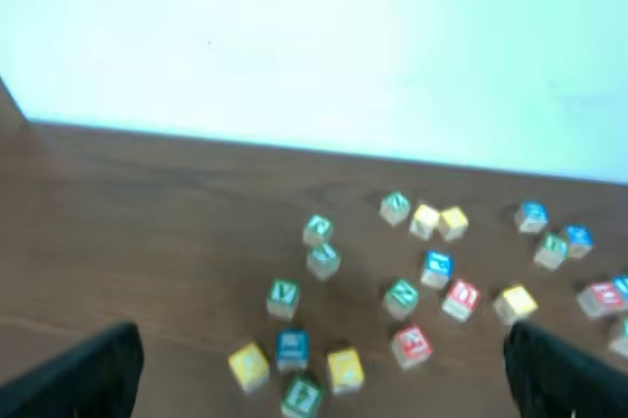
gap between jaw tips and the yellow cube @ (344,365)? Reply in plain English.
It measures 31.0 cm.

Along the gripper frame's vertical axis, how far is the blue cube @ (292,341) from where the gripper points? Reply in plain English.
The up/down move of the end effector in its own frame that lines it up with the blue cube @ (292,341) is 22.3 cm down.

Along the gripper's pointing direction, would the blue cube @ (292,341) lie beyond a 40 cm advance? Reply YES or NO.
NO

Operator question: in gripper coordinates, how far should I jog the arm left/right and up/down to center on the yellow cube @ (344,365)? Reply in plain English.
Move the gripper 2.5 cm to the right and 23.5 cm down.

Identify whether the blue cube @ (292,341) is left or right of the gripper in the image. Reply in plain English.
Confirmed: left.

